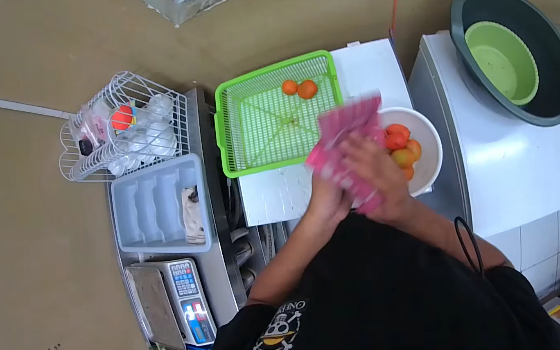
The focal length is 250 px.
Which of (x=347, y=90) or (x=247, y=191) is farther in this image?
(x=247, y=191)

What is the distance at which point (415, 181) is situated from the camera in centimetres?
52.8

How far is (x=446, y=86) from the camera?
508mm

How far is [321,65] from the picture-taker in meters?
0.649

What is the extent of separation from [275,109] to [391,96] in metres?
0.323

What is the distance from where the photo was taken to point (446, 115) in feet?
1.804

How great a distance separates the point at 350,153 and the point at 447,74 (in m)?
0.456

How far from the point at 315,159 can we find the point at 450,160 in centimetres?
53.0

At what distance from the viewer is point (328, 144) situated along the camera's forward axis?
0.303 metres

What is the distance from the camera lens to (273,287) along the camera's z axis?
0.385 metres

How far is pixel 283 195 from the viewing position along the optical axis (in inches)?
27.21

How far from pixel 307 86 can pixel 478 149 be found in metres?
0.467

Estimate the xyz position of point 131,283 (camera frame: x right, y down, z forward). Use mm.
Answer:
(-566, 395, 758)

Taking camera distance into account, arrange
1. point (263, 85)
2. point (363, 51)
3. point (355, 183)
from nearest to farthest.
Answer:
point (355, 183) < point (363, 51) < point (263, 85)

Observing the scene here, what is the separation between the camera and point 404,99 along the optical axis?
575mm

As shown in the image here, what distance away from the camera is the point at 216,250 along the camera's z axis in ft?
2.434

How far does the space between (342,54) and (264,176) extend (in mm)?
417

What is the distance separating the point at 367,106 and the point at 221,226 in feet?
2.068

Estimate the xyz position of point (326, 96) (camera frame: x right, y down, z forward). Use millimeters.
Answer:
(126, -215, 658)

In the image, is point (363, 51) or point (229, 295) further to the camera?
point (229, 295)

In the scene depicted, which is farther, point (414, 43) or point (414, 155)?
point (414, 43)

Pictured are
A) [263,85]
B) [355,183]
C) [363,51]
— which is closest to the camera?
[355,183]

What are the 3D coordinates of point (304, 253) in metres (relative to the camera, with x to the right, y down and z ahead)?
(0.036, 0.120, 0.373)
